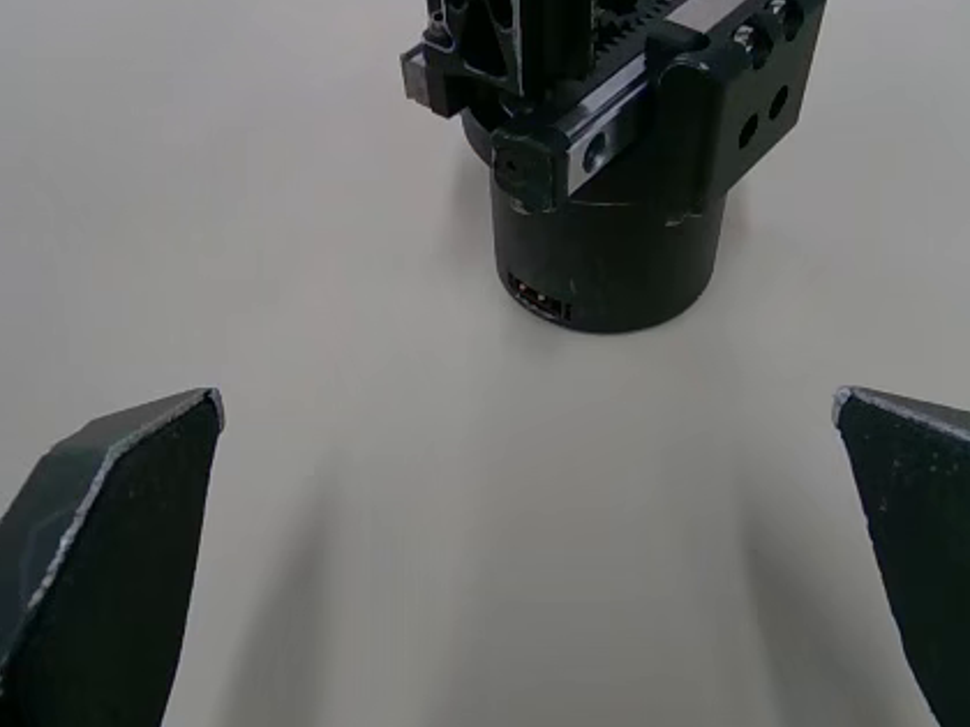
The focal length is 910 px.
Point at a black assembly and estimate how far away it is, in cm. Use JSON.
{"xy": [613, 100], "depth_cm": 13.5}
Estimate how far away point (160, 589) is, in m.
0.081
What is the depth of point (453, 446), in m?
0.167
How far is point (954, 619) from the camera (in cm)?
7.9
